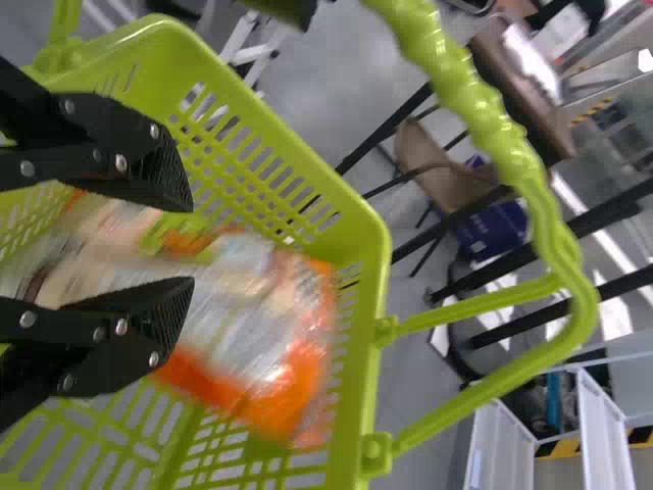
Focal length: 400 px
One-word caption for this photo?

Basket

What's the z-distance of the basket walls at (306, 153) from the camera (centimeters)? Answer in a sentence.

The depth is 30.8 centimeters.

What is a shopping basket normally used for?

It is normally used for carrying items while shopping.

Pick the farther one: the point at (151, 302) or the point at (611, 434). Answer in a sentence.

The point at (611, 434) is the more distant one.

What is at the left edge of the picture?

It is a black robotic gripper with two jaws.

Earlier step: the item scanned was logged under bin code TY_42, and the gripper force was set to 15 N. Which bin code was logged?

The bin code logged was TY_42.

